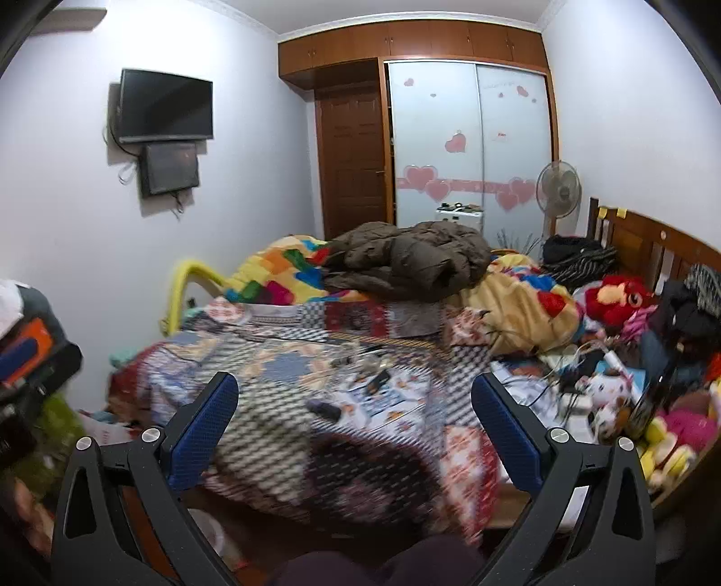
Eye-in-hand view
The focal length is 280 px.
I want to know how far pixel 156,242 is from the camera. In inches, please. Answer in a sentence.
From the lens, pixel 156,242 is about 48.2 inches away.

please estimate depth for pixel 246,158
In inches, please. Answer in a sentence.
Pixel 246,158 sits 73.8 inches from the camera.

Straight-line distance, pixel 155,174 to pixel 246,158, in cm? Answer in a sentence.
From pixel 155,174 to pixel 246,158 it is 95.0 centimeters.

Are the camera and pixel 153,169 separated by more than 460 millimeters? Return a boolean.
true

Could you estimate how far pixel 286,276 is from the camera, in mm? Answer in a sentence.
The camera is separated from pixel 286,276 by 1063 millimeters.

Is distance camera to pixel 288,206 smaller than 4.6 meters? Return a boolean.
true

